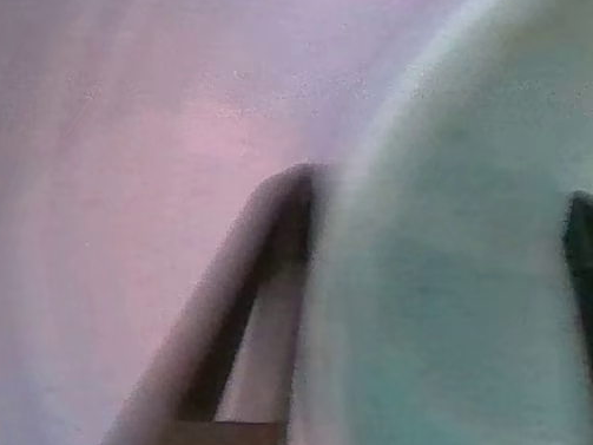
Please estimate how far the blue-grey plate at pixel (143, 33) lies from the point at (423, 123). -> I'd say 4.8 centimeters.
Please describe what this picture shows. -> The picture is a blurry close view of dark gripper fingers in front of a pale pinkish-purple surface and a greenish object with a curved edge.
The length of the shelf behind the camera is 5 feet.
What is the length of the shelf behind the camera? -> 5 feet
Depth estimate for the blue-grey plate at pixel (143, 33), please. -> 12.8 centimeters.
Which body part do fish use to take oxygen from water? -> Fish use their gills to take oxygen from water.
